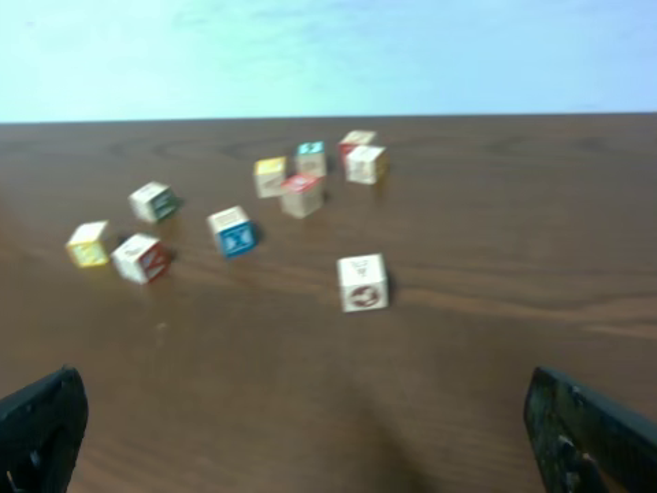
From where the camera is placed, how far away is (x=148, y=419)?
0.282 m

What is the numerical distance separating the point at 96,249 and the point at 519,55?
1.638ft

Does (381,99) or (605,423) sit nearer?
(605,423)

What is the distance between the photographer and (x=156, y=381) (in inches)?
12.00

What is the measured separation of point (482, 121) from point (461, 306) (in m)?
0.310

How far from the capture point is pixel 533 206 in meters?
0.412

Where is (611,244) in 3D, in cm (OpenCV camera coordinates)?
(22.1, -0.2, 36.2)

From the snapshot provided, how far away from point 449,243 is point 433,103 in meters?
0.259

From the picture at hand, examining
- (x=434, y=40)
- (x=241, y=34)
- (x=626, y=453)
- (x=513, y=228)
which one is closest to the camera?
(x=626, y=453)

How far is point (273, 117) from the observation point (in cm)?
64.1

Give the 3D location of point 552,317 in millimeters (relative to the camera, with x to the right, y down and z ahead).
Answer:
(152, 48, 314)

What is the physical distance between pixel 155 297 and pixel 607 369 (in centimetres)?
33.2

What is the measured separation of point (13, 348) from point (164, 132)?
40.5 centimetres

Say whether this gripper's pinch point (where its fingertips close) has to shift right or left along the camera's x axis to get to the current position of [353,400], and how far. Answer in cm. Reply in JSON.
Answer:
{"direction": "right", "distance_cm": 2.2}

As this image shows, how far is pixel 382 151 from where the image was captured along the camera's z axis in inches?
18.42

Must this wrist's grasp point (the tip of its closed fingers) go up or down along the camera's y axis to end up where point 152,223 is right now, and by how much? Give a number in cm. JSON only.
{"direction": "up", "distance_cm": 5.9}

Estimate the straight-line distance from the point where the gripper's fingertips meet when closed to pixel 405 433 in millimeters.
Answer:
187

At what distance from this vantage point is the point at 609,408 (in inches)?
3.02

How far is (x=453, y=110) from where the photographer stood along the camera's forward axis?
0.570m

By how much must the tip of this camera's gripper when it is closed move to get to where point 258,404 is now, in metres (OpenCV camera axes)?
(-0.039, 0.067, 0.188)

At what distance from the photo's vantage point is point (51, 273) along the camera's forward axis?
1.372ft

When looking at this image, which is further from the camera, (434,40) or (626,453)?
(434,40)

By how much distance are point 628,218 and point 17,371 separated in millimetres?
507

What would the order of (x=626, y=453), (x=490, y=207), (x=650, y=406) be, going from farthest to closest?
(x=490, y=207) → (x=650, y=406) → (x=626, y=453)

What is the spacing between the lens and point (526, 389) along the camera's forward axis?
273 millimetres

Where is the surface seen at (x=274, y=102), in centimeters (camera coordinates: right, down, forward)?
(-7.8, -20.5, 62.6)
